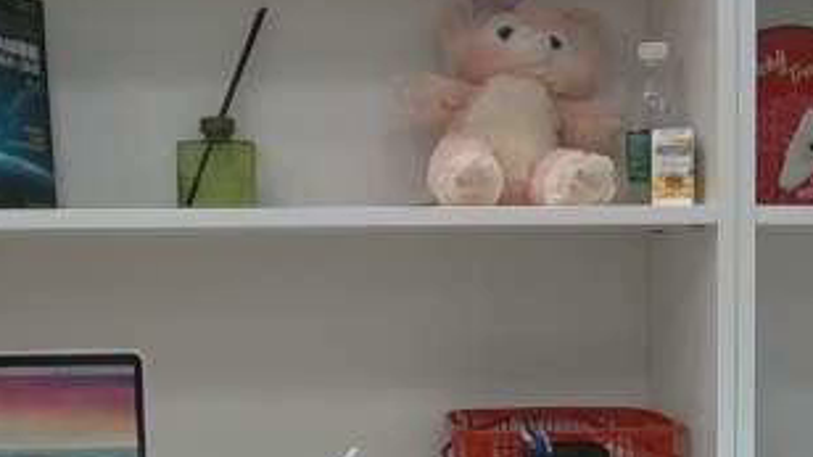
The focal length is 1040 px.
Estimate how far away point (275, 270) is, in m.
1.23
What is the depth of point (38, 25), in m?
1.18
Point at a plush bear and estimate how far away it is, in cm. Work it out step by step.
Pixel: (529, 130)
Edges: (407, 93), (597, 93)
Apparent span = 597 - 407 = 190 px
Physical span: about 22.2 cm
Distance = focal length * physical span / apparent span = 1040 * 22.2 / 190 = 121.5 cm
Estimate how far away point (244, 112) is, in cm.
122.0
